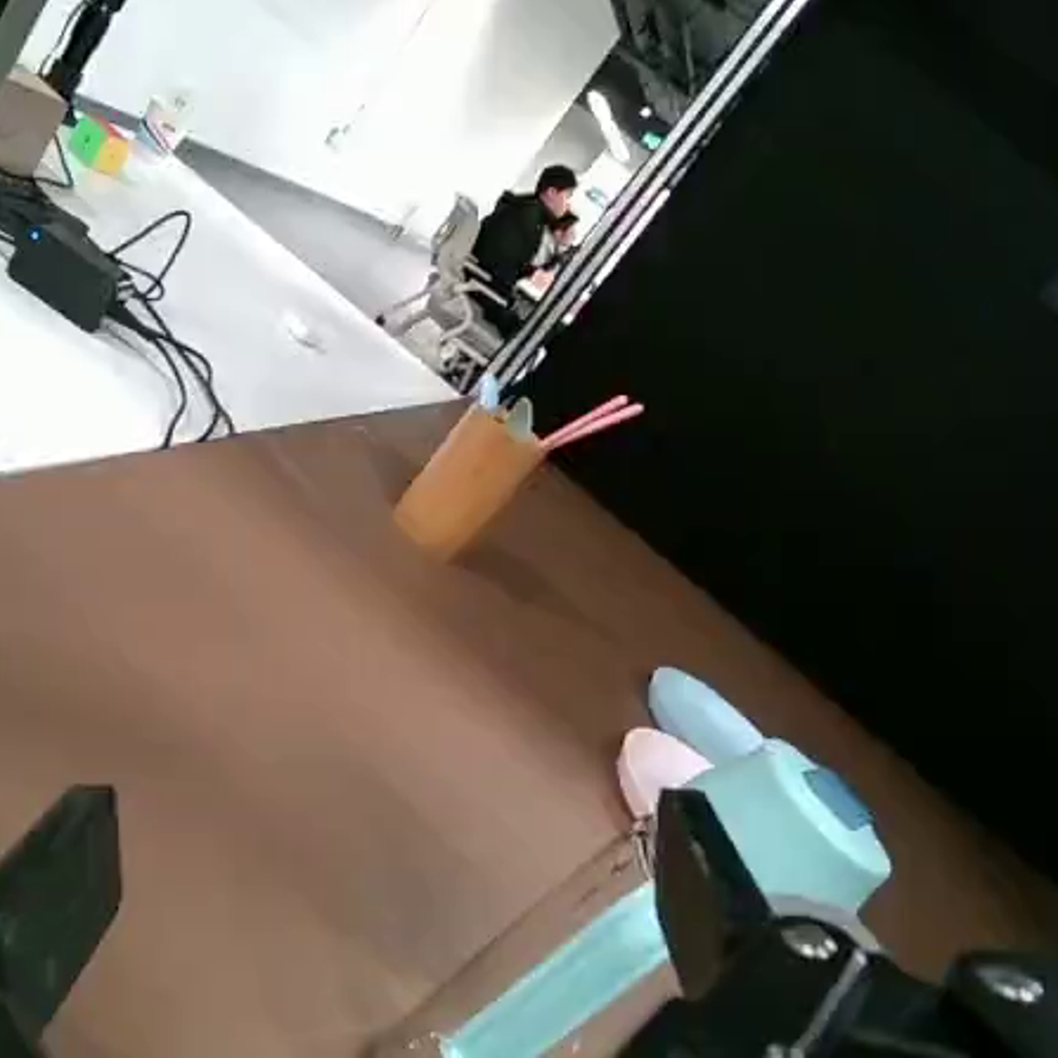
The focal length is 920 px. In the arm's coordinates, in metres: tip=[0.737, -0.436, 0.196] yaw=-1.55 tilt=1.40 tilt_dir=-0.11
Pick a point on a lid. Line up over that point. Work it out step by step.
Lid: at (789, 810)
Spot straight below the gripper: below the picture
Offset right in the picture: about 0.136 m
Offset up in the picture: about 0.101 m
Picture right, in the arm's axes = (cos(yaw), sin(yaw)) = (cos(-1.55), sin(-1.55)) = (0.021, -1.000)
Picture up, in the arm's axes = (-sin(yaw), cos(yaw)) = (1.000, 0.021)
Move = offset right * picture right + offset up * picture up = 0.136 * (0.021, -1.000) + 0.101 * (1.000, 0.021) = (0.104, -0.134) m
Goal = tip + move = (0.737, -0.436) + (0.104, -0.134) = (0.841, -0.570) m
Distance to move = sqrt(0.104^2 + (-0.134)^2) = 0.170 m
Already lined up (within 0.02 m)? 0.170 >= 0.02, so no
